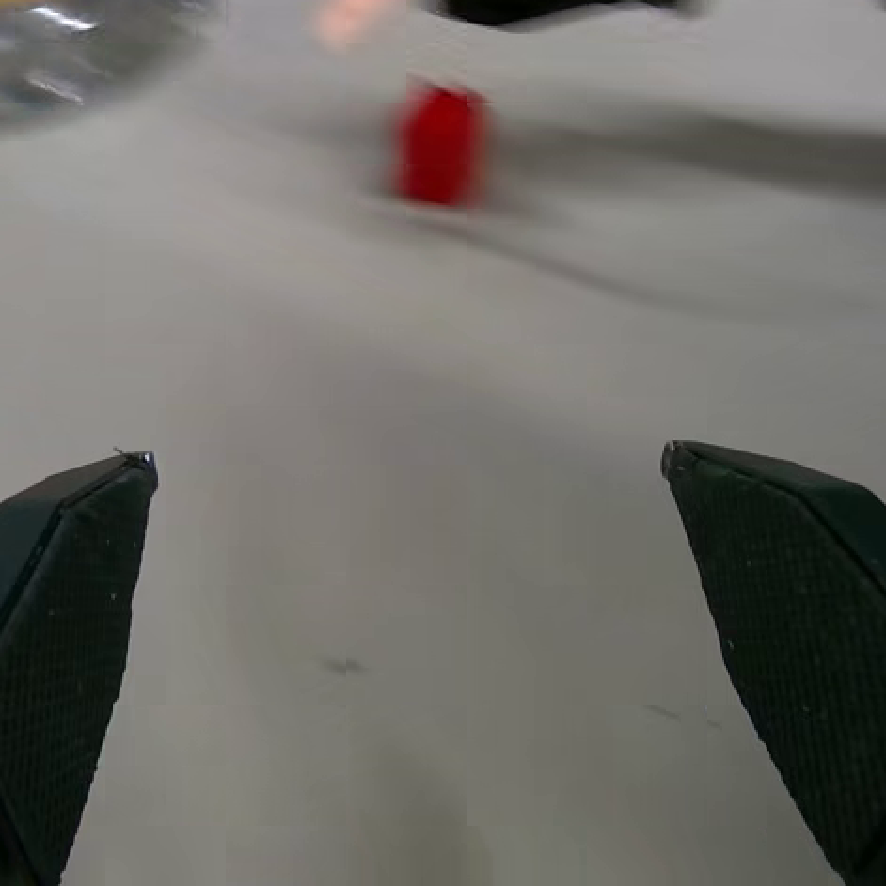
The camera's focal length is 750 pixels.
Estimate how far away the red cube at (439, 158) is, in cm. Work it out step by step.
Actual size ≈ 4.2 cm
Opposite edges: (436, 203), (445, 87)
Apparent size = √((445 − 436)² + (203 − 87)²) = 116 px
Distance from the camera = focal length × actual size / apparent size = 750 × 4.2 / 116 = 27.2 cm
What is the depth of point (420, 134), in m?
0.279
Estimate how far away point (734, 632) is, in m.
0.086
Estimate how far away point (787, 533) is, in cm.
7.6
